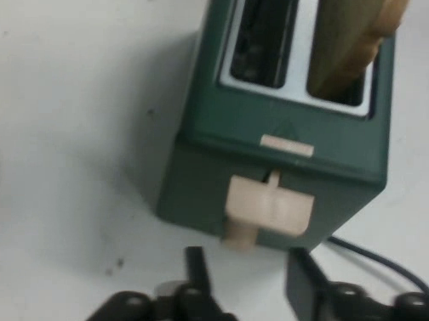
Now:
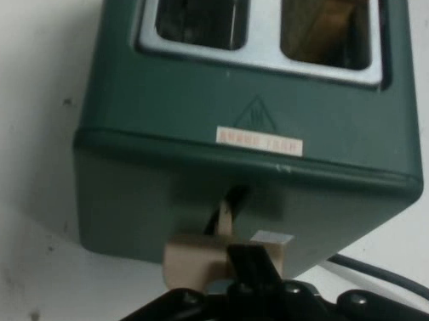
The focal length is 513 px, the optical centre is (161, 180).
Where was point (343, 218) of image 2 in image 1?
[338, 200]
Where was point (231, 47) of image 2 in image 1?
[275, 86]
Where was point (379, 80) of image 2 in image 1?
[366, 113]
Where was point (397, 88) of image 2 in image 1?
[377, 119]
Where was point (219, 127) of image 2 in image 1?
[264, 135]
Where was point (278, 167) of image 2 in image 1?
[296, 162]
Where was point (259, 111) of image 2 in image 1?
[288, 127]
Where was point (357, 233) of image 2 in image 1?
[349, 212]
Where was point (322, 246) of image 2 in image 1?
[327, 223]
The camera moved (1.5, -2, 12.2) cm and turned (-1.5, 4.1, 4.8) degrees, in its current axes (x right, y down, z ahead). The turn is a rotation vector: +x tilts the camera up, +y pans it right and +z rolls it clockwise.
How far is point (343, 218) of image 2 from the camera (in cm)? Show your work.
Same point in image 1: (338, 200)
Lens distortion: small
Corrected for the turn = (338, 200) rotated by (1.5, -4.1, -4.8) degrees = (298, 173)
Disparity in x = 298 - 343 = -45 px
Pixels from centre = 298 - 161 = 137 px
Depth = (focal length * move right - pixels from centre * move ahead) / disparity = (513 * 1.5 - 137 * 12.2) / (-45) = (769.5 - 1671.4) / (-45) = -901.9 / (-45) = 20.0 cm
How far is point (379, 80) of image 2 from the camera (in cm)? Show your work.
Same point in image 1: (366, 113)
Lens distortion: small
Corrected for the turn = (366, 113) rotated by (1.5, -4.1, -4.8) degrees = (319, 86)
Disparity in x = 319 - 379 = -60 px
Pixels from centre = 319 - 161 = 158 px
Depth = (focal length * move right - pixels from centre * move ahead) / disparity = (513 * 1.5 - 158 * 12.2) / (-60) = (769.5 - 1927.6) / (-60) = -1158.1 / (-60) = 19.3 cm
